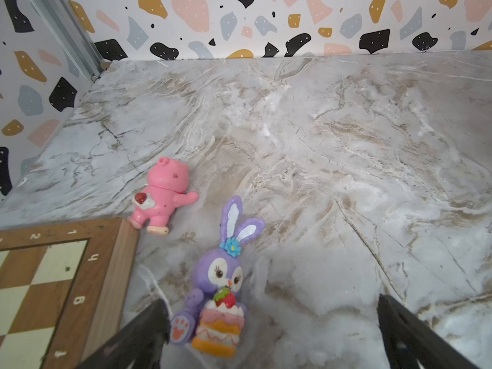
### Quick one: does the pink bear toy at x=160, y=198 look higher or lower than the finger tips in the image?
higher

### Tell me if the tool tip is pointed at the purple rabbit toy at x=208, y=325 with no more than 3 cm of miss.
no

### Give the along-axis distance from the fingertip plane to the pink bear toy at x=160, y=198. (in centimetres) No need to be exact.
10 cm

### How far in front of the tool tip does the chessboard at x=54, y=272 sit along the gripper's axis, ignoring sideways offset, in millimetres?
42 mm

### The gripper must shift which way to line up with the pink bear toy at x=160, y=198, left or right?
left

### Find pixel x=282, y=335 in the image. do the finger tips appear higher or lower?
higher

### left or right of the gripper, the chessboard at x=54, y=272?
left

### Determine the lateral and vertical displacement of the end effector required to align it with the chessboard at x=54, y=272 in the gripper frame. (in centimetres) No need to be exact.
left: 15 cm, down: 2 cm

